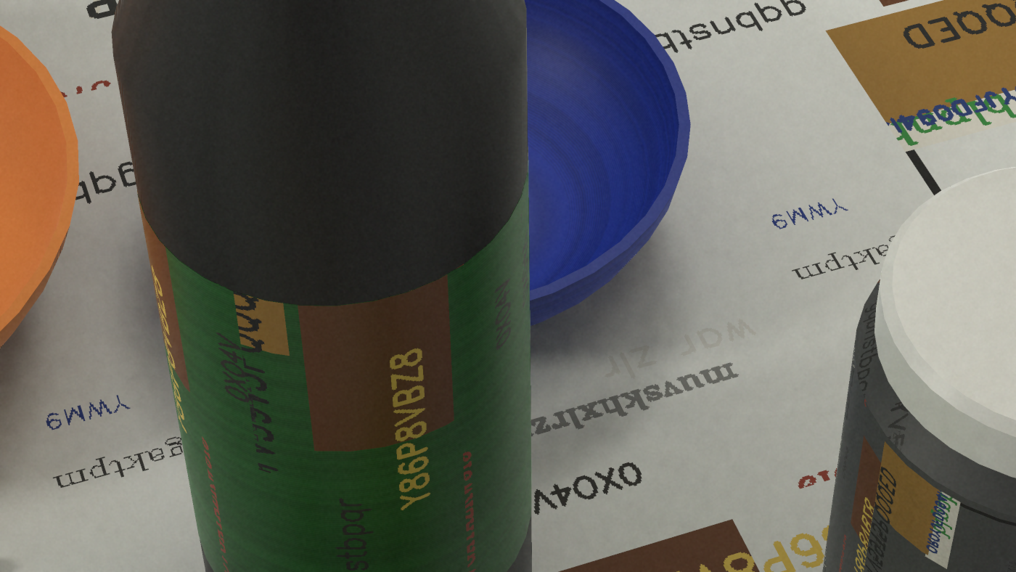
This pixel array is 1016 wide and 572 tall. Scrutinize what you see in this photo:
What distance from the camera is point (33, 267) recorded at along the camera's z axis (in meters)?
0.63

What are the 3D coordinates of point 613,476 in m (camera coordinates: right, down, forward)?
(0.026, 0.047, 0.615)

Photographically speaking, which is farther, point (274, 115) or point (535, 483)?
point (535, 483)

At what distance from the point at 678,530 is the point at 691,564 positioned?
1.1 centimetres

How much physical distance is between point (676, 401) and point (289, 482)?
0.528ft

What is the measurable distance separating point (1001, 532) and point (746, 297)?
20.8cm

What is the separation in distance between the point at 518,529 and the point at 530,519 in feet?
0.04

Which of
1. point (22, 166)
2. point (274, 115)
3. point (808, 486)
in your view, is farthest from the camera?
point (22, 166)

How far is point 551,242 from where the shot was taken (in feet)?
2.17

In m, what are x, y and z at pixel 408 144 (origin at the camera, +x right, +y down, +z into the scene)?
(-0.017, -0.025, 0.429)

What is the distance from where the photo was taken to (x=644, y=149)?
0.66m

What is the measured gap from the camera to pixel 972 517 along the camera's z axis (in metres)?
0.45

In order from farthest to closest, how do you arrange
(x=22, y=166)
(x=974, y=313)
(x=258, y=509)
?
1. (x=22, y=166)
2. (x=258, y=509)
3. (x=974, y=313)

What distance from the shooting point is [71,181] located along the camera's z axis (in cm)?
62.7

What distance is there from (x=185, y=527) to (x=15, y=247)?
0.311 ft

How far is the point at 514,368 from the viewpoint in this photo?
502 mm

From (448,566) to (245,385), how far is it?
0.240ft

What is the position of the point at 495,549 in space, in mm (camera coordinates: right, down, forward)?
(-3, 57, 535)

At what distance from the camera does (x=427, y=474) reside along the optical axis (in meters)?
0.50

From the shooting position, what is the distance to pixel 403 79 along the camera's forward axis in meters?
0.42

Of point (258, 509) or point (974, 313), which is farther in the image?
point (258, 509)

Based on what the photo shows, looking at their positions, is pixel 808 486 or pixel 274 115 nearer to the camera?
pixel 274 115

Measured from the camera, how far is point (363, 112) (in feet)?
1.39
